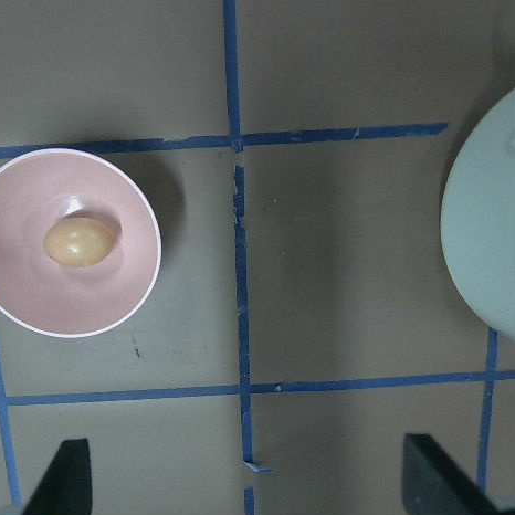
Input: the egg how wide
A. 11 cm B. 6 cm
Output: B
